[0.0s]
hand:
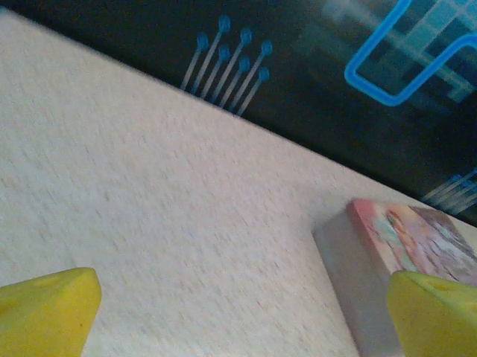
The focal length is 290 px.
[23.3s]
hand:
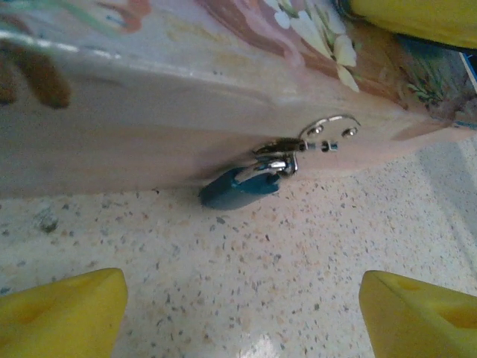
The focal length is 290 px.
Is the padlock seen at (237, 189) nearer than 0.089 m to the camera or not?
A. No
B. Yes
A
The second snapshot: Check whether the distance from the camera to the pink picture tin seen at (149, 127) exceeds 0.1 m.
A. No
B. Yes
A
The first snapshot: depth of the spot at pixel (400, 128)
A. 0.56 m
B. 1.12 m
A
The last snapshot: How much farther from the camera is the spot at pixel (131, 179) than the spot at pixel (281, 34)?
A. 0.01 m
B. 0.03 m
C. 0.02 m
B
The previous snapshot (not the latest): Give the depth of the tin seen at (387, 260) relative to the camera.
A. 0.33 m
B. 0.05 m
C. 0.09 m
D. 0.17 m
A
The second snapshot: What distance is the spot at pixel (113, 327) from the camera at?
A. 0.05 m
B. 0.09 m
B
